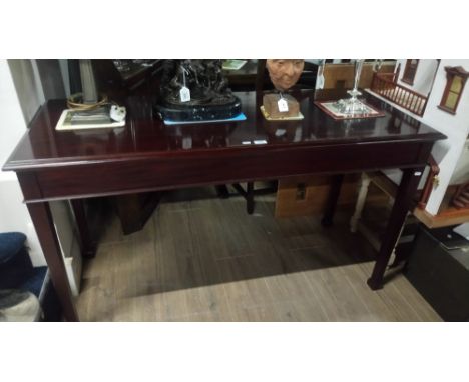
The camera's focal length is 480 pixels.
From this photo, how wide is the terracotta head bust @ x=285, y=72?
around 0.13 meters
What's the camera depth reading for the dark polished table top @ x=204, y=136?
around 1.64 meters
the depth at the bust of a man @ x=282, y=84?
around 1.77 meters
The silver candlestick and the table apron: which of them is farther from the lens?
the silver candlestick
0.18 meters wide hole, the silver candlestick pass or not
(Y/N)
Y
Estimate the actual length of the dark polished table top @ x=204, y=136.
around 1.44 meters
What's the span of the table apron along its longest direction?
around 1.34 meters
